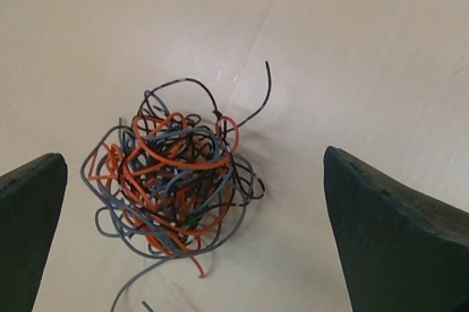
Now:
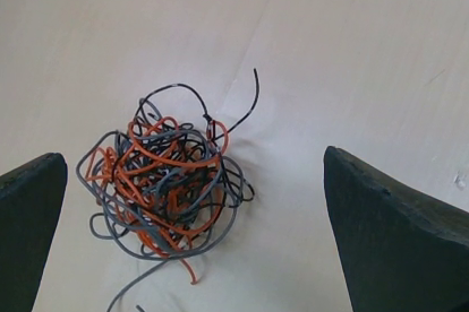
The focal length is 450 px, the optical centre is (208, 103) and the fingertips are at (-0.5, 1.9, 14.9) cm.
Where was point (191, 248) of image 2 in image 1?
[200, 246]
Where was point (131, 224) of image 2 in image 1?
[139, 228]
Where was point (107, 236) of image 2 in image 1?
[113, 234]
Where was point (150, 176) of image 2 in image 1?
[157, 176]
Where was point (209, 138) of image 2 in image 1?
[218, 133]
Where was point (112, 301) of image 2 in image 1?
[119, 291]
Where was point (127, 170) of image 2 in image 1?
[133, 170]
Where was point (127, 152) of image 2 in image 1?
[133, 152]
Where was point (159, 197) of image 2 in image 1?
[167, 196]
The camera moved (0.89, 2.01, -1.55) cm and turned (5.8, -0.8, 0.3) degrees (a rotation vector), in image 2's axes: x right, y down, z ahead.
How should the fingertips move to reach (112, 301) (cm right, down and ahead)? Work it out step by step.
Same point in image 1: (119, 291)
Lens distortion: small
With the camera's turn undone = (119, 291) rotated by (-5.8, 0.8, -0.3) degrees = (122, 347)
Parallax in y = 347 - 301 = 46 px
Pixels from centre = 347 - 103 = 244 px
Depth = (focal length * move down - pixels from centre * move ahead) / parallax = (450 * 2.01 - 244 * (-1.55)) / 46 = (904.5 - (-378.2)) / 46 = 1282.7 / 46 = 27.9 cm
Right of the camera: about -6.0 cm
Down from the camera: about 12.4 cm
From the fingertips = (right, down, depth) - fingertips = (-6.0, 12.4, 27.9) - (-0.5, 1.9, 14.9) = (-5.5, 10.5, 13.0) cm
Between the fingers? no
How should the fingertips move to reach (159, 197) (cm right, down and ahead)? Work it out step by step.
Same point in image 1: (167, 196)
Lens distortion: small
With the camera's turn undone = (167, 196) rotated by (-5.8, 0.8, -0.3) degrees = (173, 245)
Parallax in y = 245 - 197 = 48 px
Pixels from centre = 245 - 103 = 142 px
Depth = (focal length * move down - pixels from centre * move ahead) / parallax = (450 * 2.01 - 142 * (-1.55)) / 48 = (904.5 - (-220.1)) / 48 = 1124.6 / 48 = 23.4 cm
Right of the camera = (x - centre x) * depth / focal length = (159 - 208) * 23.4 / 450 = -2.5 cm
Down from the camera = (y - centre y) * depth / focal length = (197 - 103) * 23.4 / 450 = 4.9 cm
From the fingertips = (right, down, depth) - fingertips = (-2.5, 4.9, 23.4) - (-0.5, 1.9, 14.9) = (-2.0, 3.0, 8.5) cm
Between the fingers? no
